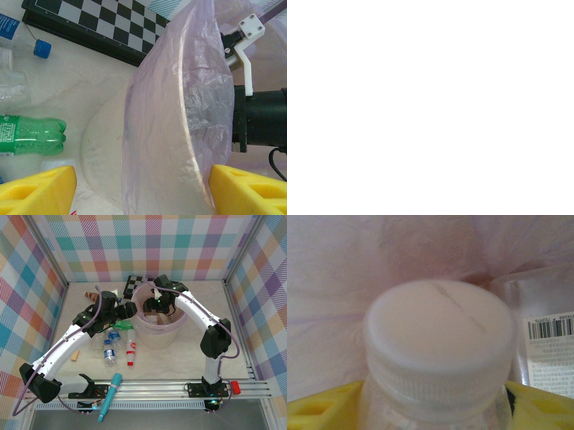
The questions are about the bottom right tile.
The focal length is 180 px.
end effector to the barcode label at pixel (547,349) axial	0.018 m
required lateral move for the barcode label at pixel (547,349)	Right
